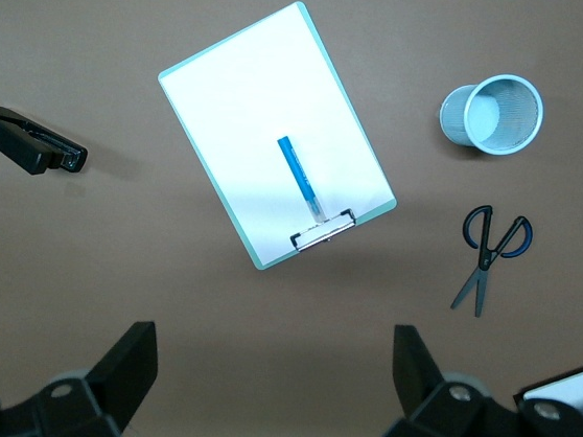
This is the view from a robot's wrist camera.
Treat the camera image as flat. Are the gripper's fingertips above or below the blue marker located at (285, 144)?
below
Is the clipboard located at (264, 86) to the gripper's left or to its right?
left
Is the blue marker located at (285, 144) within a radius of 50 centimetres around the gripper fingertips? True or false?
true
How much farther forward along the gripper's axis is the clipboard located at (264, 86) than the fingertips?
approximately 408 millimetres
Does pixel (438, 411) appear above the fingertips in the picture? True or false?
false
